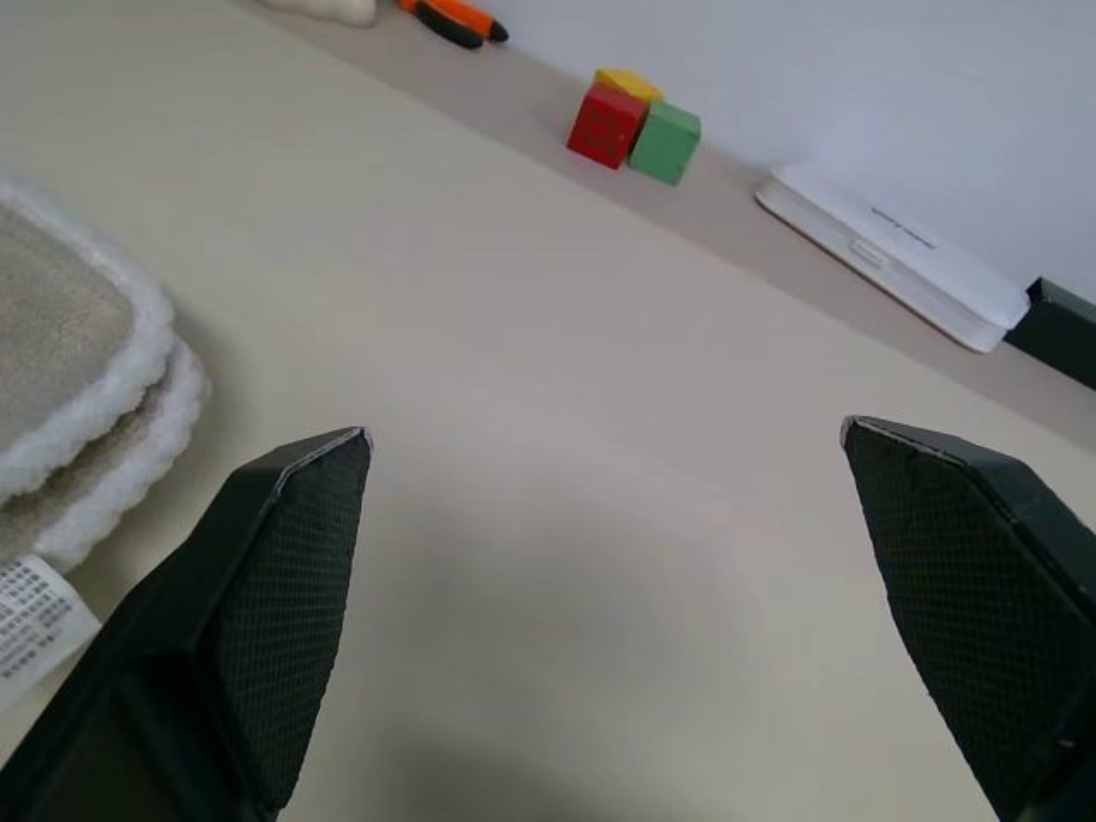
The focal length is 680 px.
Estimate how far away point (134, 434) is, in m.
0.15
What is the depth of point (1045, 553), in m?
0.06
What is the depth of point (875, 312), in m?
0.44
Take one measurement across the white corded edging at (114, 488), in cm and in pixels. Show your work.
Real size ≈ 5.7 cm
Edge pixels: (57, 569), (201, 365)
Size in pixels = sqrt((201 - 57)^2 + (569 - 365)^2) = 250 px
